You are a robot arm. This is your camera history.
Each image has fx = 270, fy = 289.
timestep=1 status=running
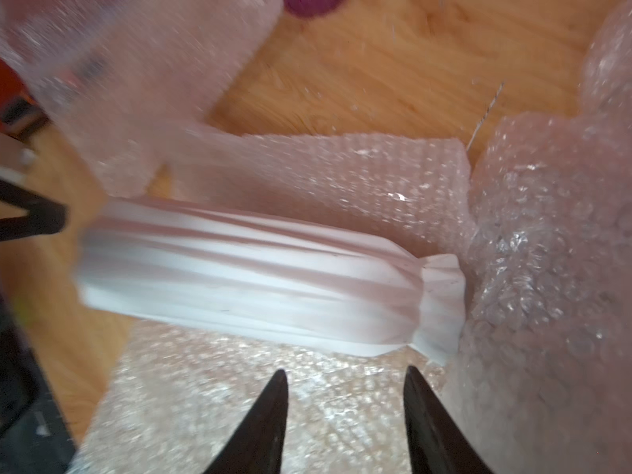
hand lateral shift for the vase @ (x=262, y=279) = 5 centimeters left
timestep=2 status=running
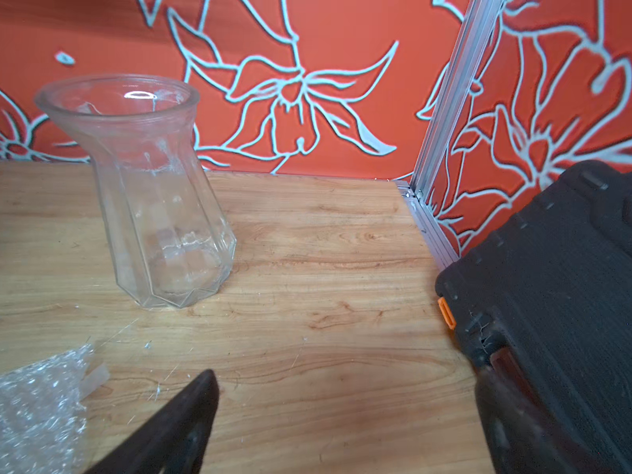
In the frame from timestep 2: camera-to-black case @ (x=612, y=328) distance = 18 centimeters
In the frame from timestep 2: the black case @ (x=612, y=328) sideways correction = 18 centimeters right
